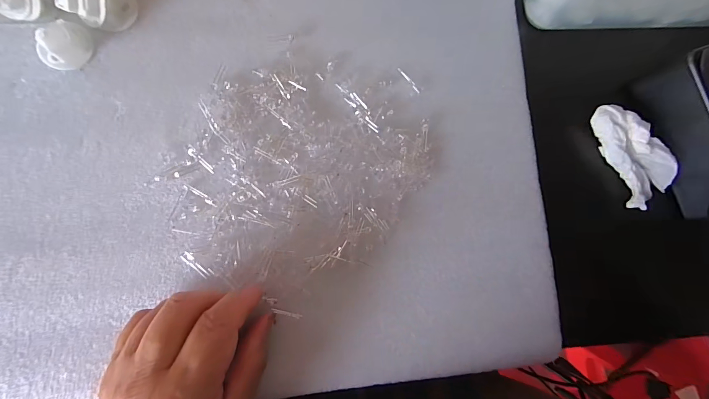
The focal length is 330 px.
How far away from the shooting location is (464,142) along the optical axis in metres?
0.253

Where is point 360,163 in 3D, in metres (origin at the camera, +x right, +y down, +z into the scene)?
(0.004, -0.026, 0.237)

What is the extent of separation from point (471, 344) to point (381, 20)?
249mm

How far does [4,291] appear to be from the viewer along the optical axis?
0.205m

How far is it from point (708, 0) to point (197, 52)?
391 millimetres

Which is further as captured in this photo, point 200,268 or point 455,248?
point 455,248

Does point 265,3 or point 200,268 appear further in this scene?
point 265,3

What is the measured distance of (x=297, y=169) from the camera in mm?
231

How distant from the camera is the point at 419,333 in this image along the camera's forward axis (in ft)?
0.762

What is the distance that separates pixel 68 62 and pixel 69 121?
0.127 ft

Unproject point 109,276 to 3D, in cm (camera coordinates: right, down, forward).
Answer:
(-15.7, 4.9, 21.3)

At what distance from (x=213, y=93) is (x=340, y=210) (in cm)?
11.9

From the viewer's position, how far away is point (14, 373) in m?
0.200

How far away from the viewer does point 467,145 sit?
25.3cm

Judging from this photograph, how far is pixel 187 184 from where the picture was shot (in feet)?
0.734

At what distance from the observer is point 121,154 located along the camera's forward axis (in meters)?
0.222

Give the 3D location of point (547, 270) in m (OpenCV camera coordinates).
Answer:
(0.145, 0.053, 0.250)

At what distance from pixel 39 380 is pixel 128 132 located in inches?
6.36

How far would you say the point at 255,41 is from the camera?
0.792 feet

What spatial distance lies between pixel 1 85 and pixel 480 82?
0.332m

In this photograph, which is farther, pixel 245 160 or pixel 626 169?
pixel 626 169
